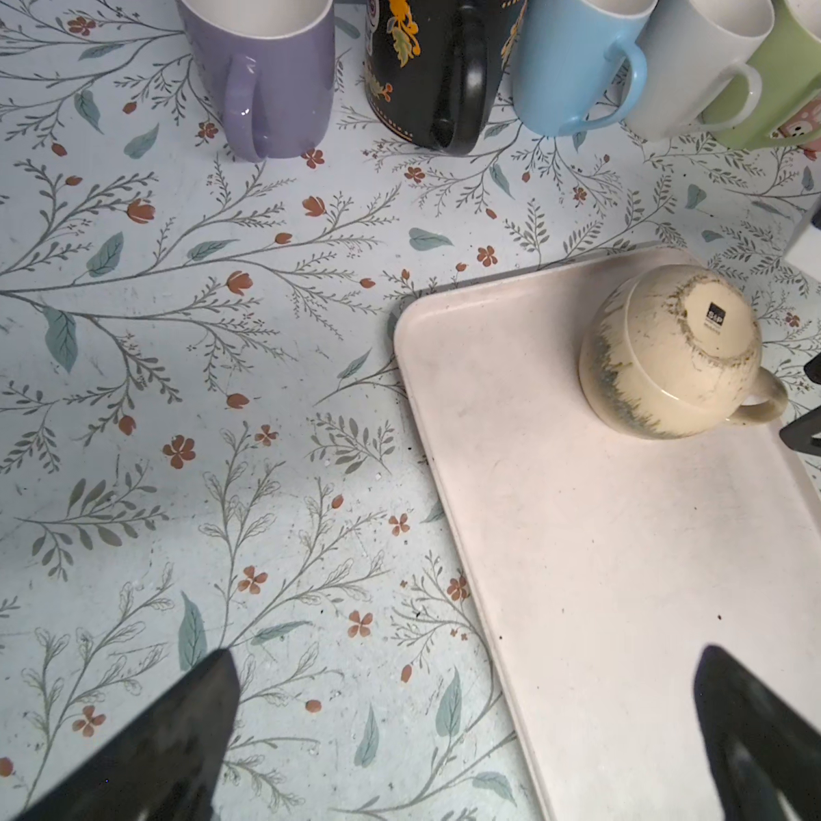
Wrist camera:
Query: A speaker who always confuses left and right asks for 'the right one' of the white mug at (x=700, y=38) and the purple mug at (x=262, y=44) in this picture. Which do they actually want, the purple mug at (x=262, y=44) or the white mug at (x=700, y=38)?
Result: the purple mug
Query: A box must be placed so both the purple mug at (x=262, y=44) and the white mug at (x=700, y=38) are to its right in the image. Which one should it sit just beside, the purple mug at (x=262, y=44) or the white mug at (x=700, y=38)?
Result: the purple mug
